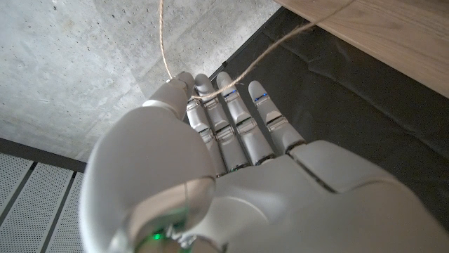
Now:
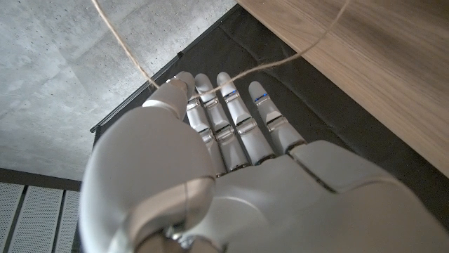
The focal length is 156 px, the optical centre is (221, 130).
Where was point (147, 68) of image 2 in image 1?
hidden
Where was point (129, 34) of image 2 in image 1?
[181, 51]
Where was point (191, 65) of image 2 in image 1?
[235, 73]
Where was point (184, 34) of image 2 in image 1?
[228, 44]
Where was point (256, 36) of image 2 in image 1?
[305, 37]
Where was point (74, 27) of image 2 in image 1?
[142, 51]
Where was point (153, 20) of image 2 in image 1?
[202, 36]
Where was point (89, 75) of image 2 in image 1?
[150, 89]
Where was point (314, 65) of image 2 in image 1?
[382, 59]
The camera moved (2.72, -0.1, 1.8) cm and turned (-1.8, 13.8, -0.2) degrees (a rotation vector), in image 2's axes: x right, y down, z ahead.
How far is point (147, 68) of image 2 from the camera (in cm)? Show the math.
Same point in image 1: hidden, so can't triangulate
Depth ~ 83.4 cm
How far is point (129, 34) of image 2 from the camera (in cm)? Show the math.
Same point in image 1: (181, 51)
Lens distortion: small, but non-square pixels can throw off triangulation
Depth ~ 70.0 cm
